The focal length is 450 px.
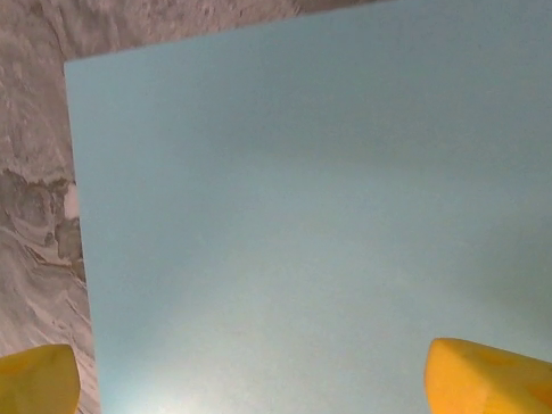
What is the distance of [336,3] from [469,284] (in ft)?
0.262

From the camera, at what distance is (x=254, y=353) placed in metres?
0.156

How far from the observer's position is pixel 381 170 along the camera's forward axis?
0.392 feet

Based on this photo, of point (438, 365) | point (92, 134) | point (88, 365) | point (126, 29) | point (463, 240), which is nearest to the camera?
point (438, 365)

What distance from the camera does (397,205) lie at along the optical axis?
4.68 inches

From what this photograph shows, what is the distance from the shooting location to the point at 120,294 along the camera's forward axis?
0.194m

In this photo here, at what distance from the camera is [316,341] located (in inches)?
5.56

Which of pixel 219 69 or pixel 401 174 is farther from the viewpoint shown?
pixel 219 69

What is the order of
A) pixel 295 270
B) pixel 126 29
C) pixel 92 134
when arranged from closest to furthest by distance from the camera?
pixel 295 270
pixel 126 29
pixel 92 134

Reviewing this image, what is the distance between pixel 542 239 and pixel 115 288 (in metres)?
0.163

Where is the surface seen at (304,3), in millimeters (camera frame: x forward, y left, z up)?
(123, -8, 57)

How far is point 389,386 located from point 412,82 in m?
0.084

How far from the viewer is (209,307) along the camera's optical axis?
164mm

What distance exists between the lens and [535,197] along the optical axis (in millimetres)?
102

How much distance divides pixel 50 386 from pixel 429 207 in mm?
94

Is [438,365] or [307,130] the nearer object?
[438,365]

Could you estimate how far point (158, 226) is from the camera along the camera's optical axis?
0.565ft

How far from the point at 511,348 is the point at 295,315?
0.060m

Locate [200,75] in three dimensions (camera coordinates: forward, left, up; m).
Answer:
(0.147, 0.025, 0.044)

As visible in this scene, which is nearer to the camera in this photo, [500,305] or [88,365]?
[500,305]

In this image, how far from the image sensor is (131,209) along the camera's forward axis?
179mm

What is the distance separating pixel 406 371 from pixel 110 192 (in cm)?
13.2

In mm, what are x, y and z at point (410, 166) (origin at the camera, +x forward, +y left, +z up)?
(115, -34, 10)
